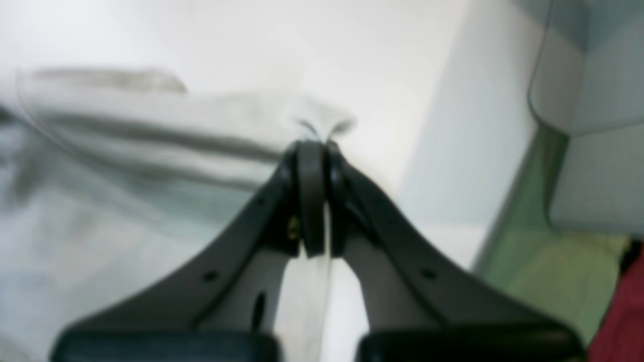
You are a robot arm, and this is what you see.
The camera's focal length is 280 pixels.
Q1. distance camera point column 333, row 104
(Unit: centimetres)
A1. Point column 333, row 104 is at a depth of 23.6 centimeters.

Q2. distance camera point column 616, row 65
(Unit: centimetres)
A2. Point column 616, row 65 is at a depth of 27.0 centimeters.

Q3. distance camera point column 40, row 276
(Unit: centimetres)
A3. Point column 40, row 276 is at a depth of 17.4 centimeters.

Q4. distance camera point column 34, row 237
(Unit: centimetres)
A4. Point column 34, row 237 is at a depth of 17.3 centimeters.

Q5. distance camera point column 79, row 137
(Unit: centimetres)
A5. Point column 79, row 137 is at a depth of 16.4 centimeters.

